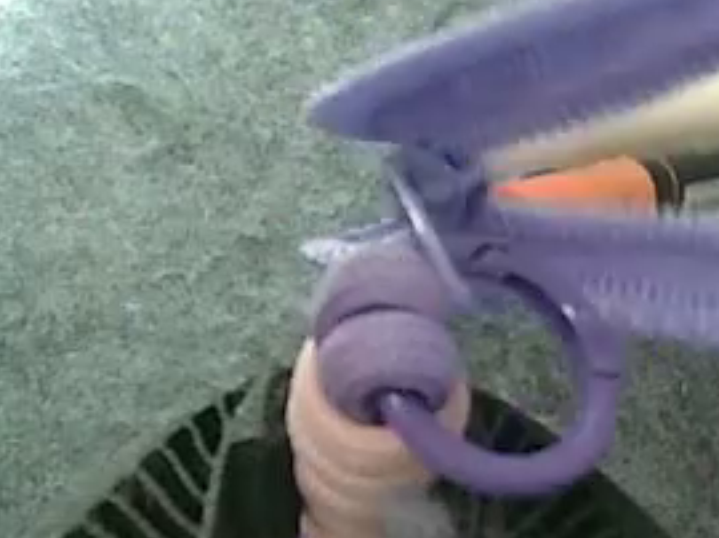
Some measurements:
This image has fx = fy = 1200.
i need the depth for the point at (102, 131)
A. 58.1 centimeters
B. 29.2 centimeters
B
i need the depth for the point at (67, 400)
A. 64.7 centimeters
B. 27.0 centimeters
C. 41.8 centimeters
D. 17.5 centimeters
B
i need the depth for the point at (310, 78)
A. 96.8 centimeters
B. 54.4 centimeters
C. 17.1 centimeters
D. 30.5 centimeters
D
